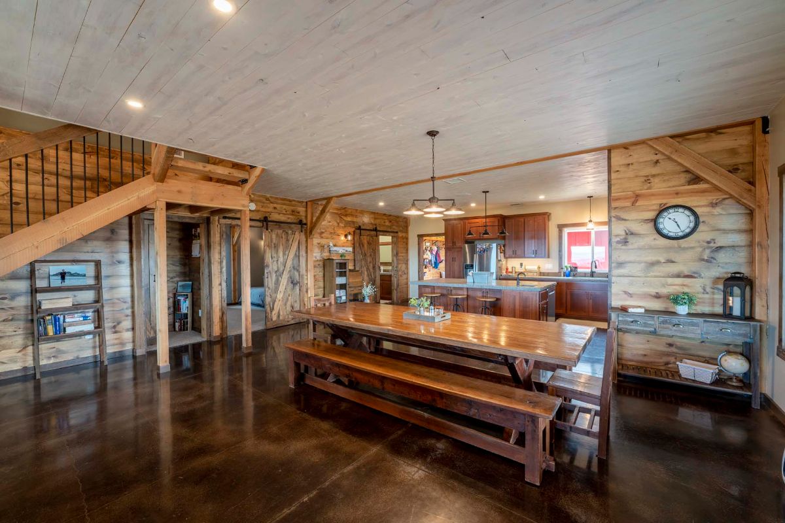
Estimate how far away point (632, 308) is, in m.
3.711
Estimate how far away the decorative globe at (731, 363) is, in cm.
323.2
